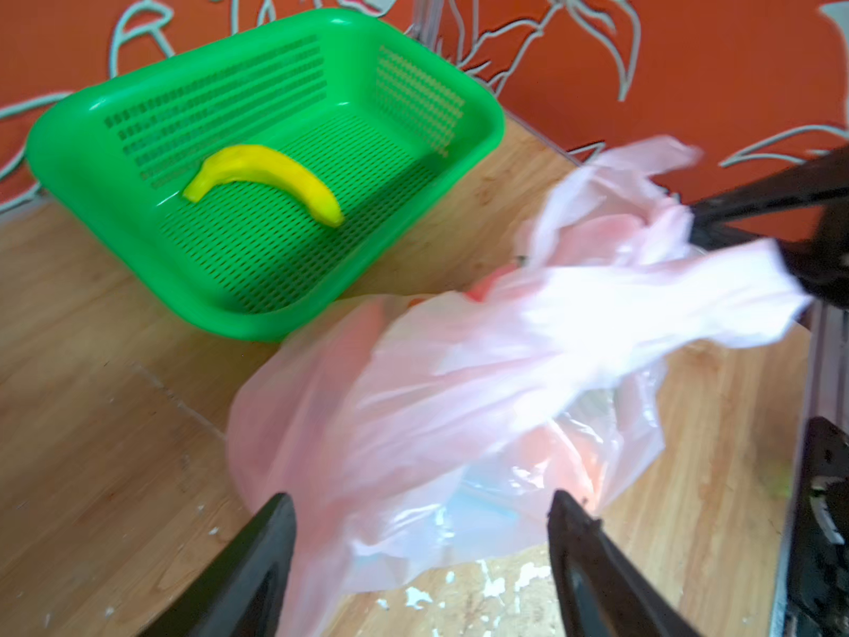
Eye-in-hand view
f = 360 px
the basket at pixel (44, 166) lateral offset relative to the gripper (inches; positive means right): -10
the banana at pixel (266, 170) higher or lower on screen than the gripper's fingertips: higher
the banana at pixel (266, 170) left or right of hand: left
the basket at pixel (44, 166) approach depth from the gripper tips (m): 0.21
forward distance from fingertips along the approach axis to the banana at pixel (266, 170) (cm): 33
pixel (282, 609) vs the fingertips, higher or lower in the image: lower
